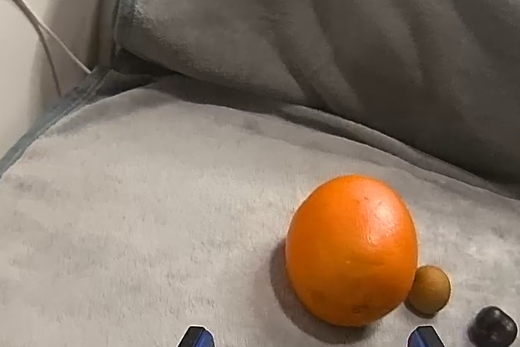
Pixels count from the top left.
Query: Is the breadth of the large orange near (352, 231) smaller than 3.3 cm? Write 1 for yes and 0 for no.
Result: 0
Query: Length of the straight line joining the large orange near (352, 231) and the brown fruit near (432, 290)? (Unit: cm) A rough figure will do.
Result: I get 7 cm.
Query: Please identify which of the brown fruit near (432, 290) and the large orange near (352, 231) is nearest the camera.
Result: I'd say the large orange.
